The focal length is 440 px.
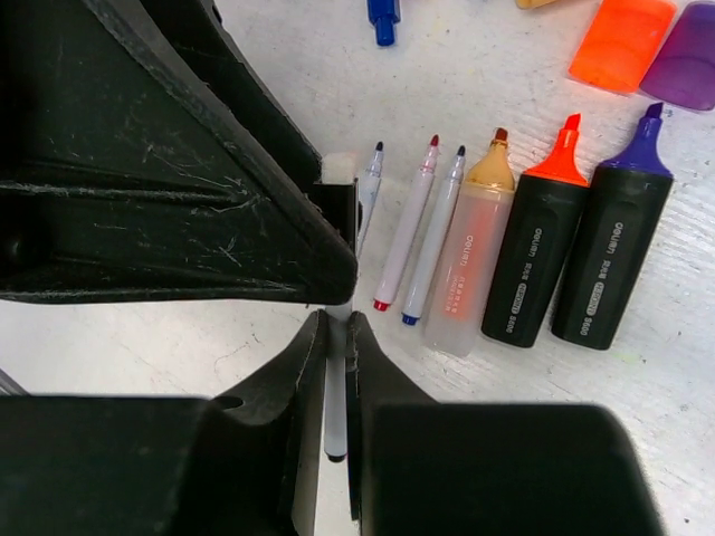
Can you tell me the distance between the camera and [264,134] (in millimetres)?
138

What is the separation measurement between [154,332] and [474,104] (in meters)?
0.239

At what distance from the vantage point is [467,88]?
0.657 ft

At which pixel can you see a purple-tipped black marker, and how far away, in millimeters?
(611, 251), 173 millimeters

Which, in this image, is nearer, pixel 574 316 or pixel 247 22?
pixel 574 316

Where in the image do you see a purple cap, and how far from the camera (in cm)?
(683, 70), 15.8 cm

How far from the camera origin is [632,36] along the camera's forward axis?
0.163 m

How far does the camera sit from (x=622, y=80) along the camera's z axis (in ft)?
0.545

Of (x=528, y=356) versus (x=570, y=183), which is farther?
(x=528, y=356)

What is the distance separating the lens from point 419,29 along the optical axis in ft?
0.673

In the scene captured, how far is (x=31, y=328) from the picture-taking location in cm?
33.9

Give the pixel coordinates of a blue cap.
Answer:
[381, 17]

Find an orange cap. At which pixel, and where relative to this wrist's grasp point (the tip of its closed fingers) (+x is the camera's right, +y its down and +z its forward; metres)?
(622, 42), offset (0.107, -0.105, 0.015)

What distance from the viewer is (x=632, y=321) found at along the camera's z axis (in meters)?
0.185

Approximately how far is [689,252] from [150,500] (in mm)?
208

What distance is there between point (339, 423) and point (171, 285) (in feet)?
0.275

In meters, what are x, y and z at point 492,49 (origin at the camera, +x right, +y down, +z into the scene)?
(0.060, -0.101, 0.194)

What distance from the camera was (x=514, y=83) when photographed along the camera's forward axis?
19.2cm

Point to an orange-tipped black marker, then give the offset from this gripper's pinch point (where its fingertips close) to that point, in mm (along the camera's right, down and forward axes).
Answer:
(537,251), offset (82, -26, 34)

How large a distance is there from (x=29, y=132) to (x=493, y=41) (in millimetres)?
182

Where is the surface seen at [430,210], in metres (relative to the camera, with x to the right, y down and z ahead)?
(0.035, -0.031, 0.212)

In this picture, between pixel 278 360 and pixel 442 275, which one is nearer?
pixel 278 360

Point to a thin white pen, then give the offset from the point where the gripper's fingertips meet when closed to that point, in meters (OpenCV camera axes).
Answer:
(335, 407), offset (-0.001, 0.030, 0.004)
